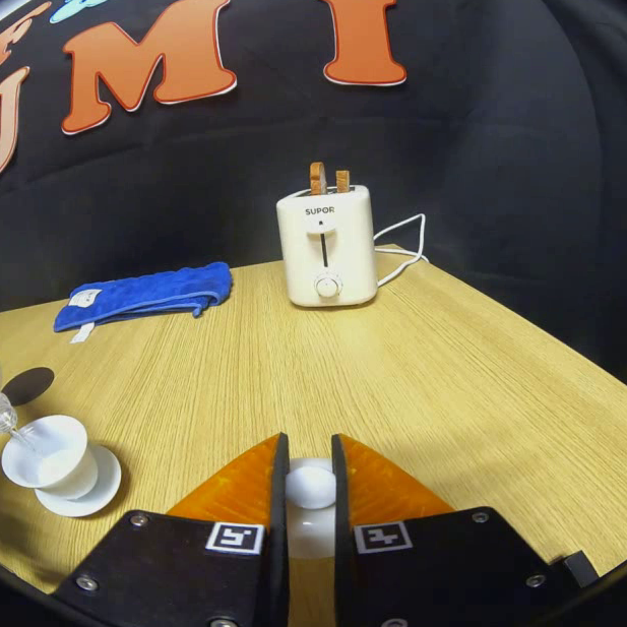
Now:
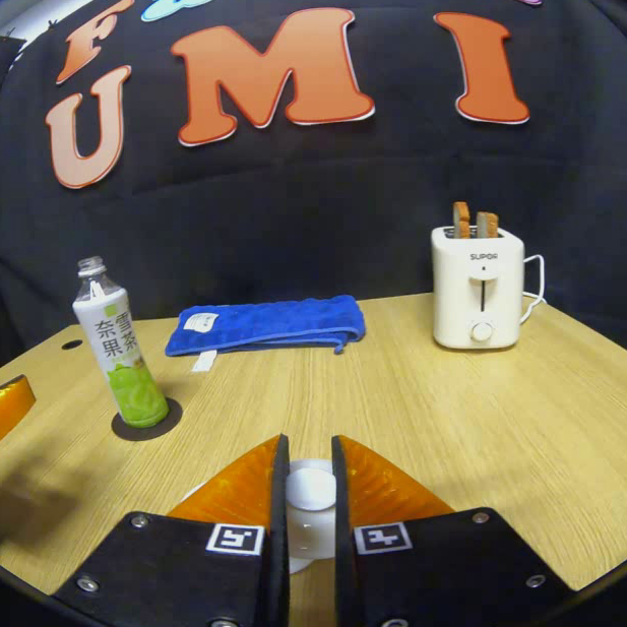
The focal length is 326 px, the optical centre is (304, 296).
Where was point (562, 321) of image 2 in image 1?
[438, 279]
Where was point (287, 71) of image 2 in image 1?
[158, 57]
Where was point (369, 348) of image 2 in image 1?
[227, 310]
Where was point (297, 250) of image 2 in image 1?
[169, 224]
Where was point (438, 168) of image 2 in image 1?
[304, 133]
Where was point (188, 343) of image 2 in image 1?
[70, 318]
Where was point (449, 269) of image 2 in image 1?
[288, 226]
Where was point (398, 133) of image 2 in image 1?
[263, 104]
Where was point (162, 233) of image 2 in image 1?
[51, 218]
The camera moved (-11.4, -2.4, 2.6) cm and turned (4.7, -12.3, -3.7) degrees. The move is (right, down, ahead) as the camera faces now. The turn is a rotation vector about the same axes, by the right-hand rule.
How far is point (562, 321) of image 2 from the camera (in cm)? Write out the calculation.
Match in image 1: (438, 279)
Lens distortion: too large to triangulate
Estimated depth: about 43.7 cm
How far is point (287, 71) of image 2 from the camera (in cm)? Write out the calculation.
Match in image 1: (158, 57)
Lens distortion: too large to triangulate
Estimated depth: about 48.0 cm
